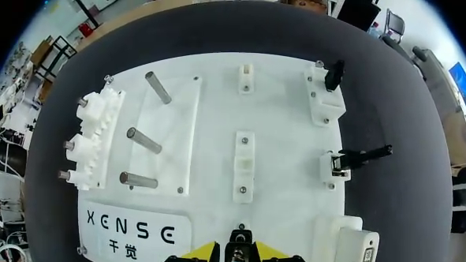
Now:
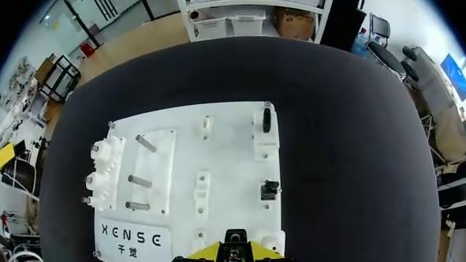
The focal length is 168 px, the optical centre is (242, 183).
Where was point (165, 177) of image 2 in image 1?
[184, 139]
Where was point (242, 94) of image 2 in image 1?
[285, 51]
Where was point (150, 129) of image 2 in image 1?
[164, 77]
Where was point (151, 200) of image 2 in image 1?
[161, 173]
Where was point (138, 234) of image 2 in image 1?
[138, 225]
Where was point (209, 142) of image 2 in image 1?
[251, 95]
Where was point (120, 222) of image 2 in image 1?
[112, 206]
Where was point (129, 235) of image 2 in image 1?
[125, 226]
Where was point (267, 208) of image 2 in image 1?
[332, 188]
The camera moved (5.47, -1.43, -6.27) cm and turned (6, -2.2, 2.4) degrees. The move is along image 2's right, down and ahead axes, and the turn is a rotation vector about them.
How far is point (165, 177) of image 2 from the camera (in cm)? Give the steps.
Match in image 1: (184, 139)
Lens distortion: too large to triangulate
Estimated depth ≈ 20.1 cm
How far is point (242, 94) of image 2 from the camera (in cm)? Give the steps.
Match in image 1: (285, 51)
Lens distortion: too large to triangulate
Estimated depth ≈ 23.6 cm
